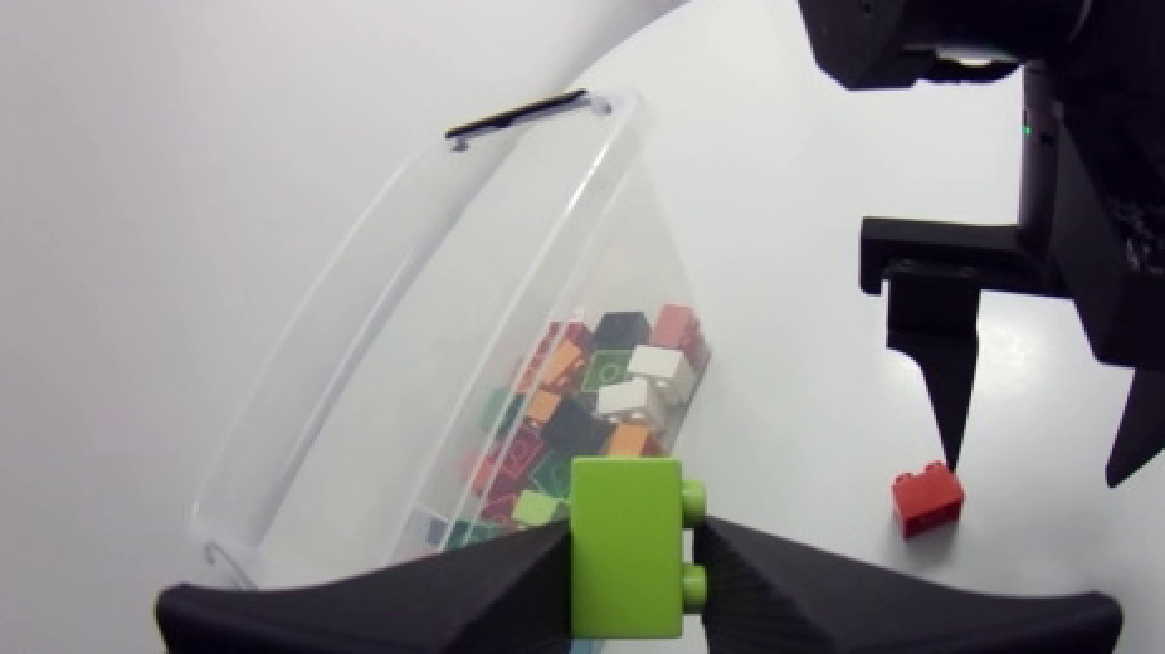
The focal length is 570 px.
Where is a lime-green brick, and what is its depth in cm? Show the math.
Pixel: (630, 547)
Edges: (636, 456), (636, 640)
Size in pixels = 640 - 456 = 184 px
Actual size ≈ 3.2 cm
Depth = focal length * actual size / size in pixels = 570 * 3.2 / 184 = 9.9 cm
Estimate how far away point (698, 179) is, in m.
0.48
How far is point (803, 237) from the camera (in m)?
0.39
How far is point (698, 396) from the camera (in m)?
0.35
